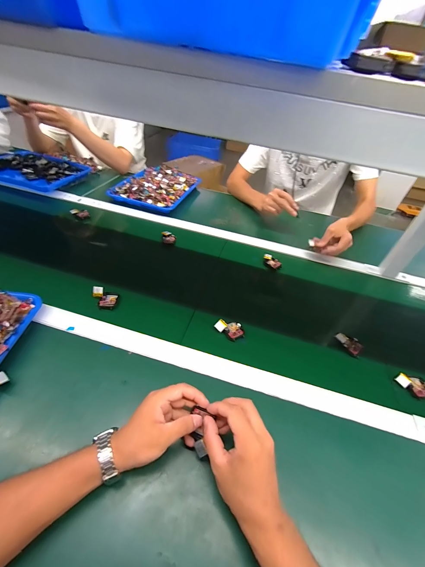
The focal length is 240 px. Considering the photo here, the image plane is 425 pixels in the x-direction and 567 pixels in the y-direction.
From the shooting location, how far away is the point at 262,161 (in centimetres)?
93.5

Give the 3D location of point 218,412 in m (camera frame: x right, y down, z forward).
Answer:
(0.007, 0.162, 0.305)

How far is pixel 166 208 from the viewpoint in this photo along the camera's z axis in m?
0.79

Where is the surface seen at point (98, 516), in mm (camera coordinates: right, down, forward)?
(-136, 278, 291)

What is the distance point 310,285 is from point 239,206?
15.92 inches

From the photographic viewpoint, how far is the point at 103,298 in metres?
0.52

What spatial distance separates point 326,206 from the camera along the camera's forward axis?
1.01 metres

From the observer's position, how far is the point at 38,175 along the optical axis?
0.85 metres

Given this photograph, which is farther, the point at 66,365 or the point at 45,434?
the point at 66,365

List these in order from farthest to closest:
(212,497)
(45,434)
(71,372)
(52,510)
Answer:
(71,372) > (45,434) > (212,497) > (52,510)

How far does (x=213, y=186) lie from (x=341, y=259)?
1882mm

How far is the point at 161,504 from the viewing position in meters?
0.31

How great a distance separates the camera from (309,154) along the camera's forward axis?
33.90 inches

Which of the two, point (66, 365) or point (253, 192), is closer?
point (66, 365)

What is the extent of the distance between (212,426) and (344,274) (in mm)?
649

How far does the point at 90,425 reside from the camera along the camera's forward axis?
0.38 m

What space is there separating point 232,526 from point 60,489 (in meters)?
0.20

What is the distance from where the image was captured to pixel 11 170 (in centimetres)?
85.8

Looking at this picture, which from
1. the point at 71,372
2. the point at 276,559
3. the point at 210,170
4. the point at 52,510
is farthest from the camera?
the point at 210,170

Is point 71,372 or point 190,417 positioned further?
point 71,372

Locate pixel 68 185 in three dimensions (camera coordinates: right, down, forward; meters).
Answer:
(-0.479, -0.328, 0.814)

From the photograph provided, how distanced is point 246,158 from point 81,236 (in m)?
0.79

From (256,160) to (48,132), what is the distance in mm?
826
